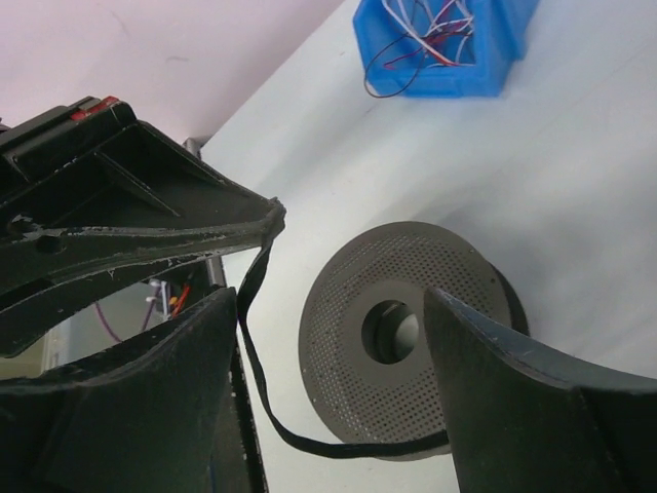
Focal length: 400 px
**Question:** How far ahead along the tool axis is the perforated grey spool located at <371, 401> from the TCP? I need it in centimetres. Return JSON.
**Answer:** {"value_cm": 3.0}

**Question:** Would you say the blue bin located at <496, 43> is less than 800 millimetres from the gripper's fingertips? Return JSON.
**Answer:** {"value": true}

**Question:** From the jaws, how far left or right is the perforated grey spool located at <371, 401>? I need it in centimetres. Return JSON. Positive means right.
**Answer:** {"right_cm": 3.2}

